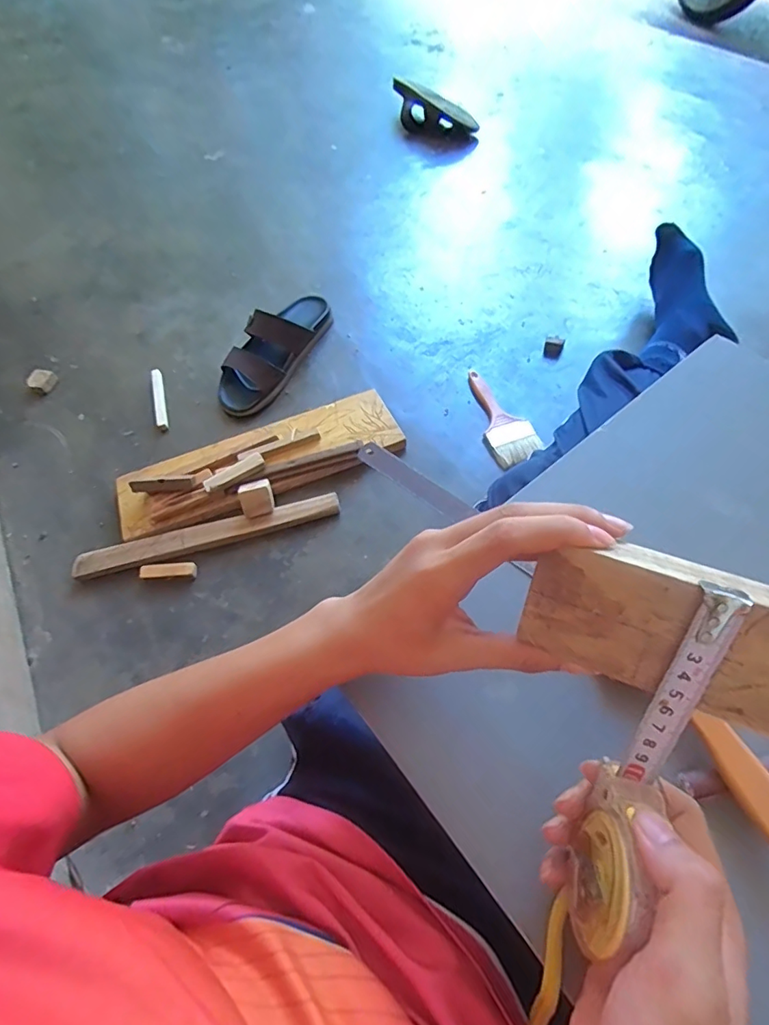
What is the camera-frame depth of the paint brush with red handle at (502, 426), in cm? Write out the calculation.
Edge pixels: (468, 372), (526, 460)
True size across the view ≈ 15.1 cm
Size in pixels = √((526 − 468)² + (460 − 372)²) = 105 px
Focal length ≈ 510 px
Distance from the camera = focal length × true size / size in pixels = 510 × 15.1 / 105 = 73.3 cm
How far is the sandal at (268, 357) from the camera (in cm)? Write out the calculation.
Edge pixels: (315, 295), (225, 414)
True size across the view ≈ 23.9 cm
Size in pixels = √((315 − 225)² + (414 − 295)²) = 149 px
Distance from the camera = focal length × true size / size in pixels = 510 × 23.9 / 149 = 81.8 cm
